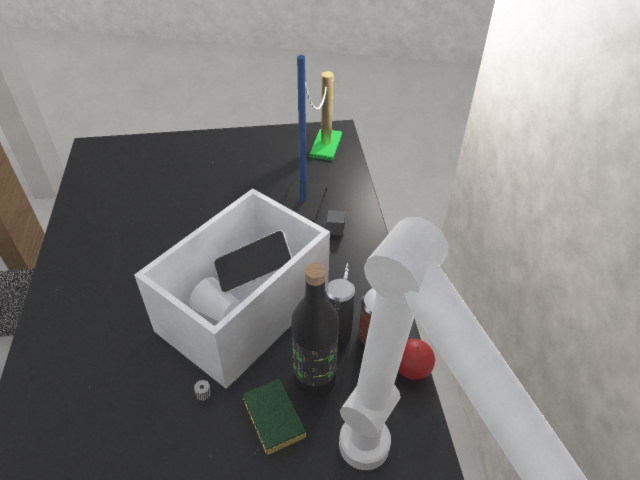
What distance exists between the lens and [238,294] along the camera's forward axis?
1.152 meters

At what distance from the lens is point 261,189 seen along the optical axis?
1393 mm

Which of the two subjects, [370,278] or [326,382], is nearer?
[370,278]

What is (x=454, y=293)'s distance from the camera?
0.553 m

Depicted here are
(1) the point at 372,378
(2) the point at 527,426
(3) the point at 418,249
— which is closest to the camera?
(2) the point at 527,426

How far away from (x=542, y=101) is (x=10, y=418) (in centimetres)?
123.9

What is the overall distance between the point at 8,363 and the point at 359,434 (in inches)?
26.44

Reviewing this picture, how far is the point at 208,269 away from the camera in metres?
1.120

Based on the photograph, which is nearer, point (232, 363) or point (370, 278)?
point (370, 278)

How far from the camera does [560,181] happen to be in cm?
119.6

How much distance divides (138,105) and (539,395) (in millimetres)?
2814

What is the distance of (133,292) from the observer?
3.796 feet

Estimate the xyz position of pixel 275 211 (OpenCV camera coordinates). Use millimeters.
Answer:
(-89, -57, 1107)

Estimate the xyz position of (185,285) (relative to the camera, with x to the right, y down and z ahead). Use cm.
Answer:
(-26.3, 8.9, 108.2)

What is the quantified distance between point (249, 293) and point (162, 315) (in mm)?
210

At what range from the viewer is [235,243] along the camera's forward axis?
1.155 m

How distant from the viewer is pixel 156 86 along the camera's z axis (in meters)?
3.485
